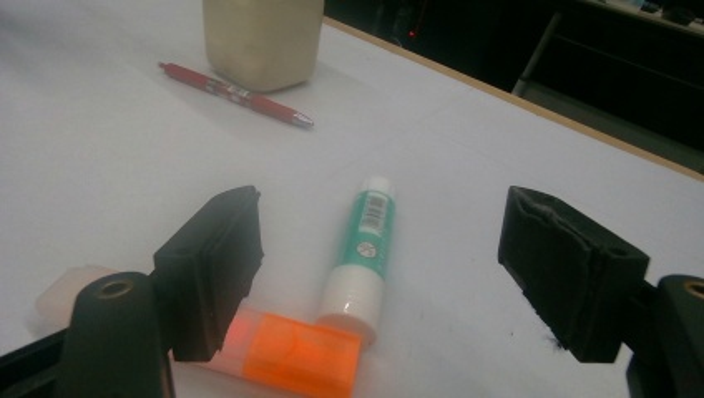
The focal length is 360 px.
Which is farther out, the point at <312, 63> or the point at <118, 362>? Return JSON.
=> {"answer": "point at <312, 63>"}
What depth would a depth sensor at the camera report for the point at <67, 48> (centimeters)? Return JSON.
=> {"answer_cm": 31.1}
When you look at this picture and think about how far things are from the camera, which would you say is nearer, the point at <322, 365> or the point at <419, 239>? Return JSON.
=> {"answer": "point at <322, 365>"}
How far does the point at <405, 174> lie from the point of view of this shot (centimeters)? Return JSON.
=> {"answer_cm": 26.2}
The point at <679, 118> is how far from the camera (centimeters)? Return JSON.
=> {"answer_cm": 130.2}
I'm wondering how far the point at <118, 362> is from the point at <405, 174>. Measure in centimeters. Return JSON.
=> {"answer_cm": 23.0}
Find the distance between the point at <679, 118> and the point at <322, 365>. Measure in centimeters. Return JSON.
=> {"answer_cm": 171.7}
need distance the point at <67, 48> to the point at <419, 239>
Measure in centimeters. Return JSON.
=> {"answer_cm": 34.0}
